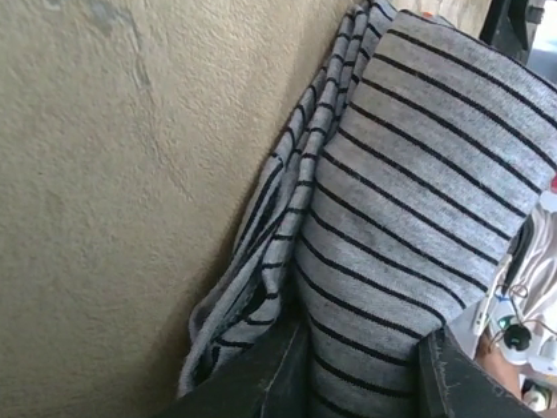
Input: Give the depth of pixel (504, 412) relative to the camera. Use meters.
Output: 0.071
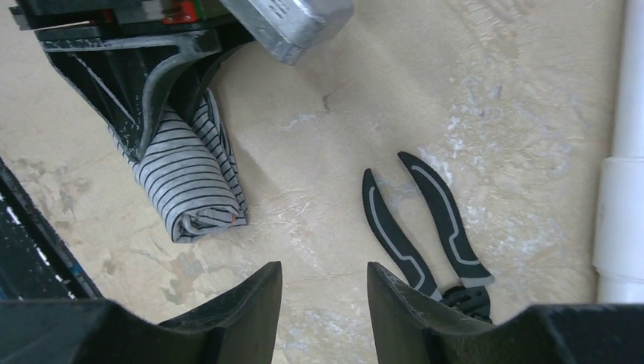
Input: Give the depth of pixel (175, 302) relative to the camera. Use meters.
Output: 0.273
